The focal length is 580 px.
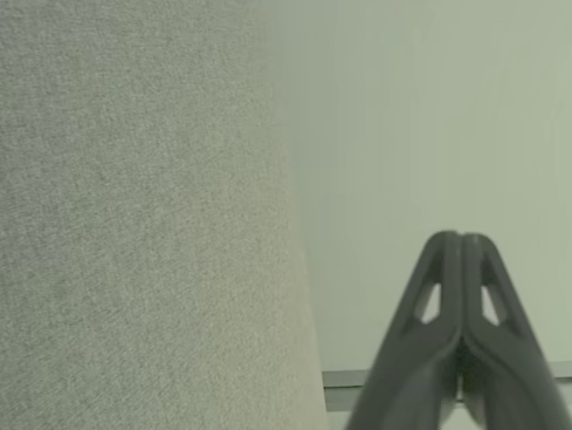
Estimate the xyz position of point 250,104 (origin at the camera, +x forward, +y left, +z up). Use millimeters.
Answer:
(456, 25, 84)

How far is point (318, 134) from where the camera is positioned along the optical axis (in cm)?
89.9

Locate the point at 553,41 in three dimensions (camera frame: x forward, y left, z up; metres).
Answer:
(0.766, -0.383, 0.256)

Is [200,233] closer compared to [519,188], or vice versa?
[200,233]

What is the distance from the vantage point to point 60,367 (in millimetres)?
254

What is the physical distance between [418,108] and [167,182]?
59.2 cm

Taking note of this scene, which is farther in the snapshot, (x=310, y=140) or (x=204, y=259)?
(x=310, y=140)

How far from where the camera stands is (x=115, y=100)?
30.1 centimetres

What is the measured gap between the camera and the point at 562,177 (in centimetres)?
79.9

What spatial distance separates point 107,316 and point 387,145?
65.2cm

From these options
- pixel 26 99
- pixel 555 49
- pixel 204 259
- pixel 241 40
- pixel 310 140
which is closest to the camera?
pixel 26 99

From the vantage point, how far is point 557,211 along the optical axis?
0.811 meters

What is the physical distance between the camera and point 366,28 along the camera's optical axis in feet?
2.781

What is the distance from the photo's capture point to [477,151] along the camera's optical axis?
83.0 centimetres

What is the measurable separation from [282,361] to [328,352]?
51.1 cm

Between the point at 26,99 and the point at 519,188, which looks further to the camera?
the point at 519,188

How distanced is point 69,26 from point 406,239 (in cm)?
67.8

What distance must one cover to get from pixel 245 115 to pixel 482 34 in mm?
510

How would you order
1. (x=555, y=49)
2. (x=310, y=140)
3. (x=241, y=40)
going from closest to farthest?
(x=241, y=40) < (x=555, y=49) < (x=310, y=140)

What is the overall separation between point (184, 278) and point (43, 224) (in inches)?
3.94

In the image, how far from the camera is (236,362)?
0.389m

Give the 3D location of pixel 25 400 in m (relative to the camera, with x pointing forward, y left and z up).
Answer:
(0.239, 0.094, -0.069)

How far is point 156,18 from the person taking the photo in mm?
345
